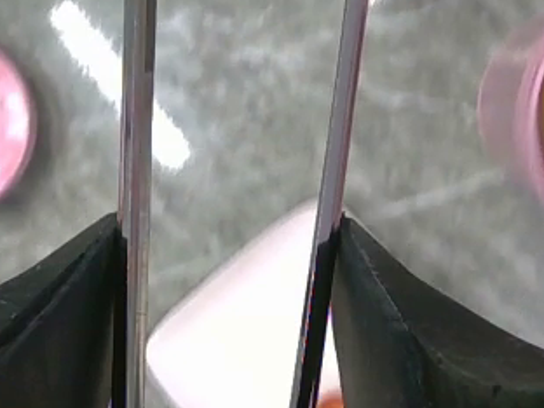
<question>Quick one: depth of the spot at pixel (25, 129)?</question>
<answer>416 millimeters from the camera.</answer>
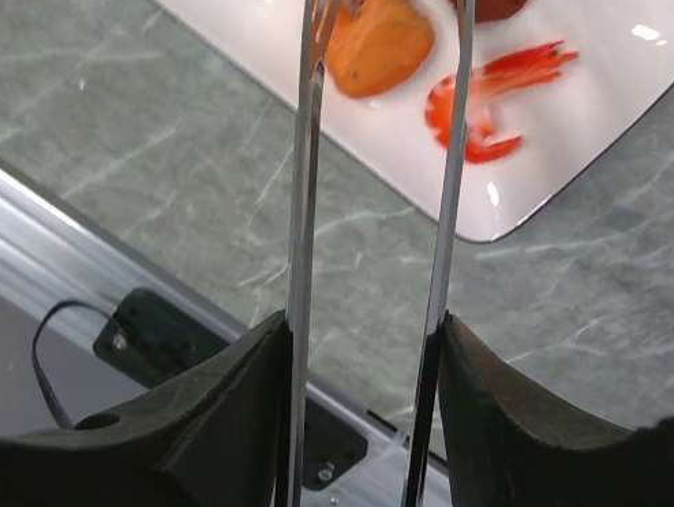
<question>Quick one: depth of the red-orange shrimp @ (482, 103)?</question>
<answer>249 millimeters from the camera.</answer>
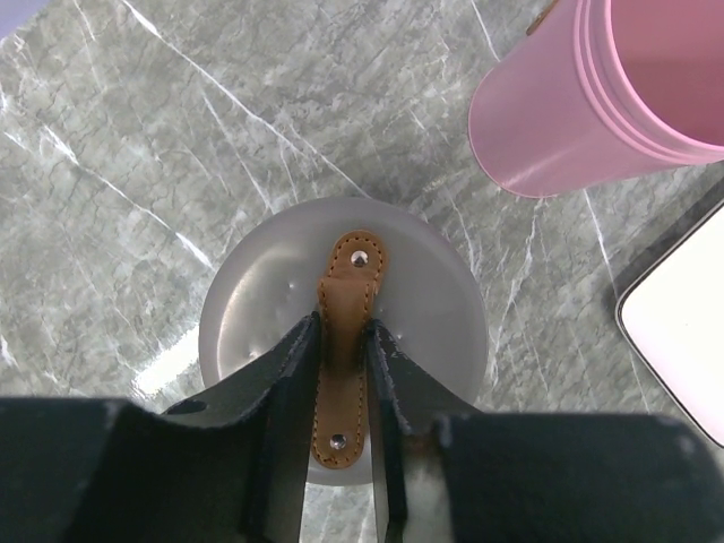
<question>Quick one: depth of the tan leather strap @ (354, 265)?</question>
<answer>147 millimeters from the camera.</answer>
